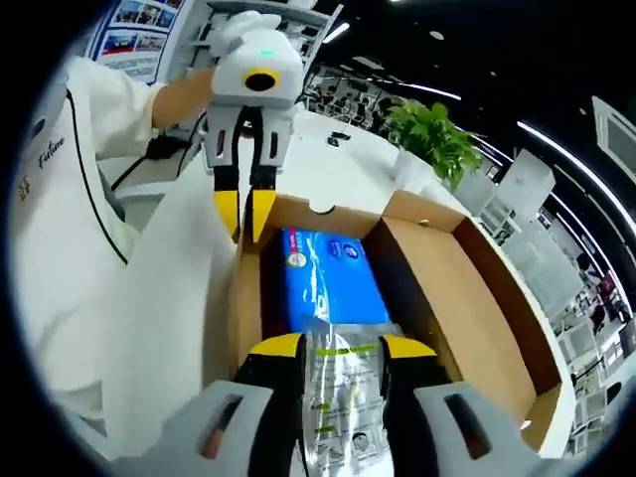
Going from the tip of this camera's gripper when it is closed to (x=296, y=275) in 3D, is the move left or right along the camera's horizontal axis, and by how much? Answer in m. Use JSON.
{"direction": "left", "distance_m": 0.044}

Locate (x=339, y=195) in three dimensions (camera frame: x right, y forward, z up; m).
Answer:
(0.009, 0.456, 0.103)

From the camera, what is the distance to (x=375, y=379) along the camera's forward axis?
0.123m

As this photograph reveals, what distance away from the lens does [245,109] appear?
5.83 inches

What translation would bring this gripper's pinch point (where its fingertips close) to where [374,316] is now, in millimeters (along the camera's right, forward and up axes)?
(22, 45, -10)

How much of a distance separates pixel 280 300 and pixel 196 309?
0.302 feet

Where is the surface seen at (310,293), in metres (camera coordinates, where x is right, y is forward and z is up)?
(-0.020, 0.166, -0.042)

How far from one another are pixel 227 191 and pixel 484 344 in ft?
0.906

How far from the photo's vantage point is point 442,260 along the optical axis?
22.9 centimetres

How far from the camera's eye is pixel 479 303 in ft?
0.645

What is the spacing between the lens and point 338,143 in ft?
2.595

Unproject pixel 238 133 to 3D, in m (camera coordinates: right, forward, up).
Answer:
(-0.087, 0.154, 0.097)

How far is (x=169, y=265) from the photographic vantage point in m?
0.180

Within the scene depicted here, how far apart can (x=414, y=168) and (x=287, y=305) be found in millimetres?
647

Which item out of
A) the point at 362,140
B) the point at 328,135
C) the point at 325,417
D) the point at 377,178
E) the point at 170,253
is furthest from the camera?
the point at 362,140

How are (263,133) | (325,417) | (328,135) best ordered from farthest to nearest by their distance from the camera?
(328,135) → (263,133) → (325,417)

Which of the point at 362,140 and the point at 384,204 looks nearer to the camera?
the point at 384,204

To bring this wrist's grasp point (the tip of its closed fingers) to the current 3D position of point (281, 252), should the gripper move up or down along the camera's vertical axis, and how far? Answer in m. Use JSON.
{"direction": "up", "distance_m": 0.045}

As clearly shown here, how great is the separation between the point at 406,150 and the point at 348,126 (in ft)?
3.158

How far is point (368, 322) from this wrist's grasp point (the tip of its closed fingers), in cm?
4.2

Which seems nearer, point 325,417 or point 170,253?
point 325,417

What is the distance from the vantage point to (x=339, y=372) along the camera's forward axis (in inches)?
4.71

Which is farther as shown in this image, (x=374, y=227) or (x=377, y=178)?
(x=377, y=178)

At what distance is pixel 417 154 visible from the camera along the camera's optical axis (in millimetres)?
609

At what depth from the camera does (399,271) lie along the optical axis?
0.665ft

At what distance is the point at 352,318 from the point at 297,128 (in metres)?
0.860

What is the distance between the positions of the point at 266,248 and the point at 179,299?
0.388 ft
